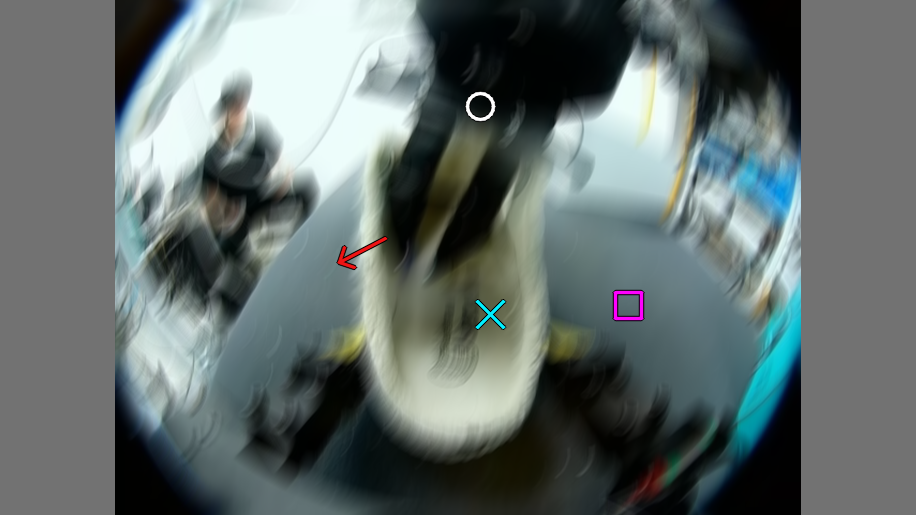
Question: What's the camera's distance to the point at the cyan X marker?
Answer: 11.5 cm

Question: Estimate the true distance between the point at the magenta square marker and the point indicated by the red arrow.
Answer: 25.5 cm

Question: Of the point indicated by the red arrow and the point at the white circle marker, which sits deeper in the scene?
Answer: The point indicated by the red arrow

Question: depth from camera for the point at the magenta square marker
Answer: 14.9 cm

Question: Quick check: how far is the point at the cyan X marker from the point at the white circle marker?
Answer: 10.5 cm

